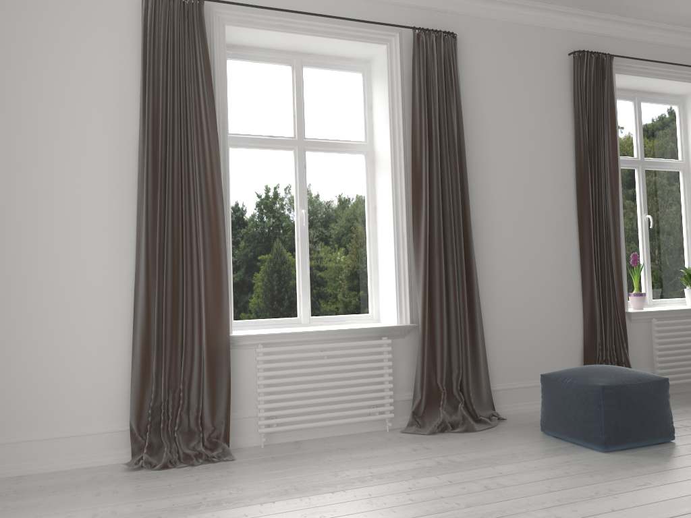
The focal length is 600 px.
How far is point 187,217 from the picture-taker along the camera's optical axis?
11.3 ft

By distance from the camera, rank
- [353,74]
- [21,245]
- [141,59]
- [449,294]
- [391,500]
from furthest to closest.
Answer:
[353,74], [449,294], [141,59], [21,245], [391,500]

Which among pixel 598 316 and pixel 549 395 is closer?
pixel 549 395

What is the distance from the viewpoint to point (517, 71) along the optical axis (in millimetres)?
4493

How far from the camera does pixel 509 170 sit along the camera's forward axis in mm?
4415

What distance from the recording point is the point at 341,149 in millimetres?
4303

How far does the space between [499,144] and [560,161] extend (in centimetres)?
56

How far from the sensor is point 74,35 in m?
3.41

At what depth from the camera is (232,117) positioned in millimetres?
4068

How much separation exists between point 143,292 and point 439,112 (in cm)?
228

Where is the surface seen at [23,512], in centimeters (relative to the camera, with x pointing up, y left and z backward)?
(-111, 141, -263)

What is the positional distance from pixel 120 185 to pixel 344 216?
5.11 ft

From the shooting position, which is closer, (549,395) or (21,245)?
(21,245)

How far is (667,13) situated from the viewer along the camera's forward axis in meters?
4.75

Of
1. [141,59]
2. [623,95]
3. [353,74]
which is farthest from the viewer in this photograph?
[623,95]

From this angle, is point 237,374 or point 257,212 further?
point 257,212

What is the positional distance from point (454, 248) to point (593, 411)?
4.35 ft

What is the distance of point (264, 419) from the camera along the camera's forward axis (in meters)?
3.58

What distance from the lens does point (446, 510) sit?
2484mm

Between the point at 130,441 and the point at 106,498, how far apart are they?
0.64 m

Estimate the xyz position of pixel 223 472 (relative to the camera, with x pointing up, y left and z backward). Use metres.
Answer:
(-1.11, 0.63, -3.11)

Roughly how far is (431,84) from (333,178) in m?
0.93

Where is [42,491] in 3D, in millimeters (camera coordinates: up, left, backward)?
(-1127, 1470, -2900)
